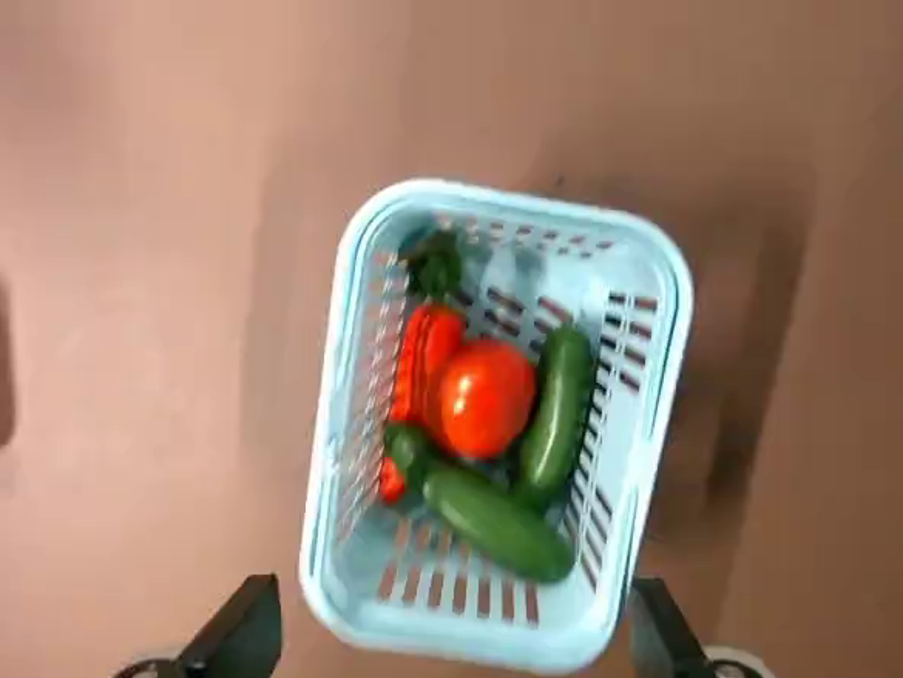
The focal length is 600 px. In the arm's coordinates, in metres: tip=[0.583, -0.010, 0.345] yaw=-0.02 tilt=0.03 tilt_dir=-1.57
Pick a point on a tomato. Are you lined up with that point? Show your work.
Tomato: pixel (487, 397)
Where the gripper would land: (481, 394)
Gap right in the image ≈ 0.004 m
Gap up in the image ≈ -0.003 m
Image right, in the arm's axes = (cos(yaw), sin(yaw)) = (cos(-0.02), sin(-0.02)) = (1.000, -0.020)
Image up, in the arm's axes = (-sin(yaw), cos(yaw)) = (0.020, 1.000)
Move = gap right × image right + gap up × image up = 0.004 × (1.000, -0.020) + (-0.003) × (0.020, 1.000) = (0.004, -0.003) m
New position = tip + move = (0.583, -0.010) + (0.004, -0.003) = (0.587, -0.013) m
Distance to move = √(0.004² + (-0.003)²) = 0.005 m
Lined up (within 0.02 m)? 0.005 < 0.02, so yes
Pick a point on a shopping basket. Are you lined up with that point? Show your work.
Shopping basket: pixel (357, 332)
Where the gripper would land: (481, 394)
Gap right in the image ≈ -0.070 m
Gap up in the image ≈ 0.050 m
Image right, in the arm's axes = (cos(yaw), sin(yaw)) = (cos(-0.02), sin(-0.02)) = (1.000, -0.020)
Image up, in the arm's axes = (-sin(yaw), cos(yaw)) = (0.020, 1.000)
Move = gap right × image right + gap up × image up = -0.070 × (1.000, -0.020) + 0.050 × (0.020, 1.000) = (-0.069, 0.051) m
New position = tip + move = (0.583, -0.010) + (-0.069, 0.051) = (0.514, 0.041) m
Distance to move = √((-0.069)² + 0.051²) = 0.086 m
Lined up (within 0.02 m)? 0.086 ≥ 0.02, so no
